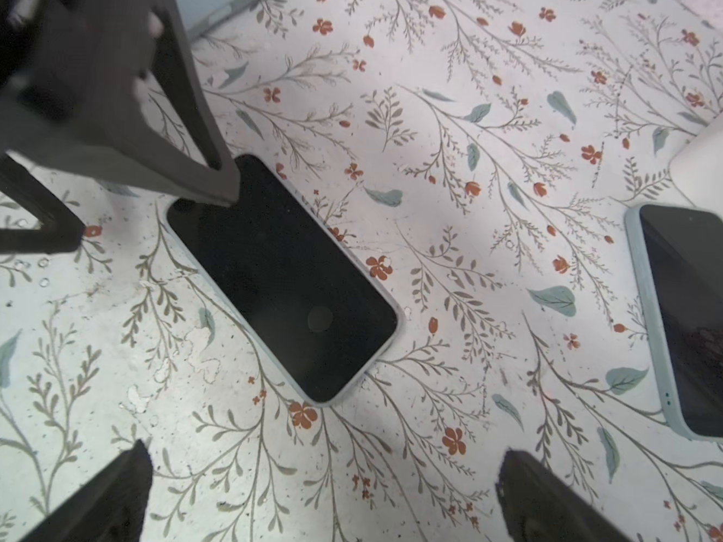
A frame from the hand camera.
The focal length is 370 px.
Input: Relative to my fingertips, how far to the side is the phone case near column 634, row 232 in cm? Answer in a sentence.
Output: That's 21.9 cm to the right.
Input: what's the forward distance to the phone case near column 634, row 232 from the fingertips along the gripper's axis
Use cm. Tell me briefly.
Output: Around 18.4 cm forward.
